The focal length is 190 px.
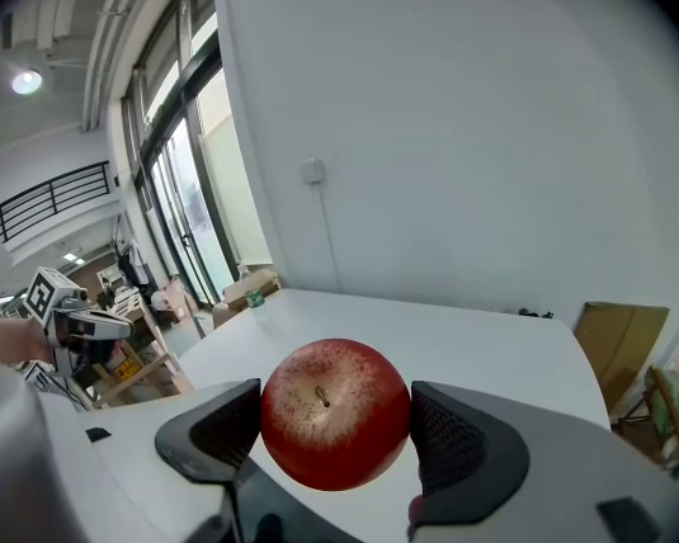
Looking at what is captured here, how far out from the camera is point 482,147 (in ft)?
1.401

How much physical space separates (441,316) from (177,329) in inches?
121.08

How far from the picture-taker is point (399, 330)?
0.470 m

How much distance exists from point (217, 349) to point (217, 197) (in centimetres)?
137.5

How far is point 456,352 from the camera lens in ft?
1.184

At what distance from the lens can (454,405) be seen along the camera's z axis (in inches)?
2.38

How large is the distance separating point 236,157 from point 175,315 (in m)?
2.358

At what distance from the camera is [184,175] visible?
1482 mm

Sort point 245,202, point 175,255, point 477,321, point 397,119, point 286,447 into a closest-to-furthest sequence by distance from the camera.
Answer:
point 286,447 < point 477,321 < point 397,119 < point 245,202 < point 175,255

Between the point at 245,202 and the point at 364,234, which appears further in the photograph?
the point at 245,202

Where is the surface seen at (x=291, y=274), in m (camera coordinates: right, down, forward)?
(-0.242, 0.015, 0.944)

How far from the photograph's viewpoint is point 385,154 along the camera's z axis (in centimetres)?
56.5

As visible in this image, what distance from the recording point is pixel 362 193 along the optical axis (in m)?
0.653

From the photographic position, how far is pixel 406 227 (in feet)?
2.051

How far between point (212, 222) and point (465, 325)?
5.893 feet

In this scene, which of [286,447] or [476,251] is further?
[476,251]

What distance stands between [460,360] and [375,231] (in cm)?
49.3

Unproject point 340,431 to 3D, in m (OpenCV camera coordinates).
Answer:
(0.001, 0.067, 0.065)

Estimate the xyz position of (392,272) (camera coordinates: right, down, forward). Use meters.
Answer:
(0.200, 0.001, 0.706)

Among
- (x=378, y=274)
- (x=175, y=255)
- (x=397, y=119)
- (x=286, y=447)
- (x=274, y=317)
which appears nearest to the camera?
(x=286, y=447)

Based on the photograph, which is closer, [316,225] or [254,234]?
[316,225]

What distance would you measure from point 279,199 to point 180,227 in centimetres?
186.6

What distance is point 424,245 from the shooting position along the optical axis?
24.22 inches
